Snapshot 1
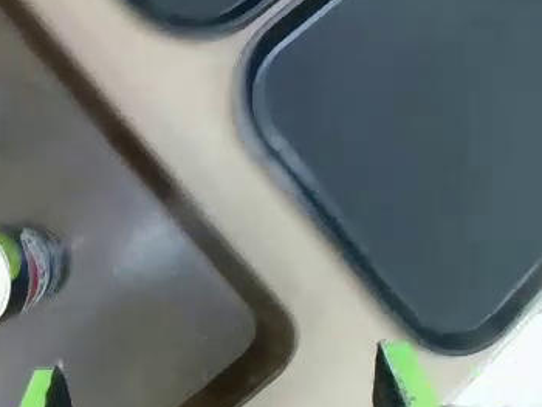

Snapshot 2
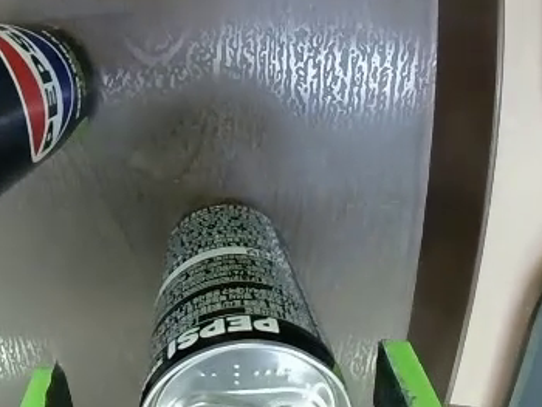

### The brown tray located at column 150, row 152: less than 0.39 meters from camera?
Yes.

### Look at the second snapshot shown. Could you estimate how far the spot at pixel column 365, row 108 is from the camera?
~0.226 meters.

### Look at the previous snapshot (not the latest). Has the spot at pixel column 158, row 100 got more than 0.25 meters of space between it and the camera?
Yes.

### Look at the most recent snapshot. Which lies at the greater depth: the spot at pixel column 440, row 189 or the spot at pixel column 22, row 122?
The spot at pixel column 440, row 189.

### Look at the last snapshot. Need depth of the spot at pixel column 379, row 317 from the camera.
~0.259 meters.

